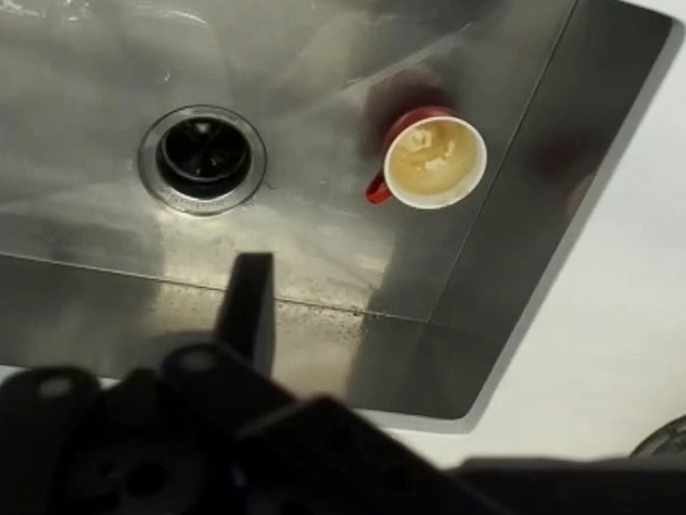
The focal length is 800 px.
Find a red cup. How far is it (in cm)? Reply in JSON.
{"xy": [435, 160], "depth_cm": 74.3}
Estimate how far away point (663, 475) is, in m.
0.095
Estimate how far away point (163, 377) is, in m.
0.111
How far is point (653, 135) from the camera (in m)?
0.594
